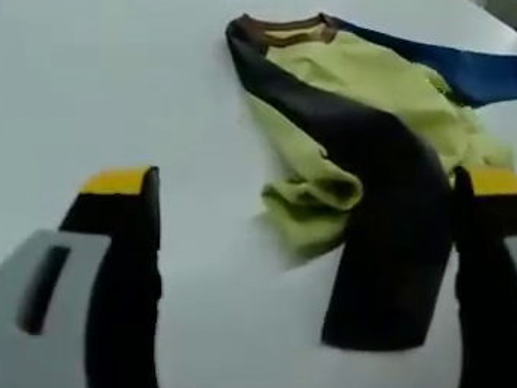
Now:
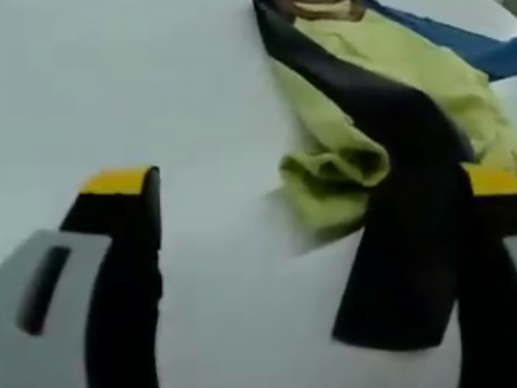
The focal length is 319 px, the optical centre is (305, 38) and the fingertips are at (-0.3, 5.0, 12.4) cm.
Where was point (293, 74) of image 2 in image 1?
[266, 106]
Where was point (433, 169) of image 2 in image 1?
[400, 187]
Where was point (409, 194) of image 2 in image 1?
[380, 212]
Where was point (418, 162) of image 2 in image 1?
[386, 182]
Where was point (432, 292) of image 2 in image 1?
[412, 298]
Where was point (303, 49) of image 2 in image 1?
[276, 79]
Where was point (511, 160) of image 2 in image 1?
[483, 168]
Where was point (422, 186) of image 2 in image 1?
[393, 206]
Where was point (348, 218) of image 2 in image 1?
[327, 237]
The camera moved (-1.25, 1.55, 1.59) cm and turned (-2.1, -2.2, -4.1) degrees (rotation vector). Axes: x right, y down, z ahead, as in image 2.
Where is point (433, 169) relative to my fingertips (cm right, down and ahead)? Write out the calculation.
In image 1: (400, 187)
Lens distortion: too large to triangulate
Depth ≈ 15.7 cm
Right of the camera ≈ 7.1 cm
Down from the camera ≈ 7.3 cm
Offset = (right, down, depth) − fingertips = (7.1, 7.3, 15.7) − (-0.3, 5.0, 12.4) = (7.4, 2.3, 3.3) cm
Is that point where the fingertips would close? no
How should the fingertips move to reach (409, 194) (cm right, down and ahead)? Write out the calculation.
In image 1: (380, 212)
Lens distortion: too large to triangulate
Depth ≈ 15.0 cm
Right of the camera ≈ 5.6 cm
Down from the camera ≈ 8.3 cm
Offset = (right, down, depth) − fingertips = (5.6, 8.3, 15.0) − (-0.3, 5.0, 12.4) = (5.9, 3.3, 2.6) cm
Is that point where the fingertips would close? no
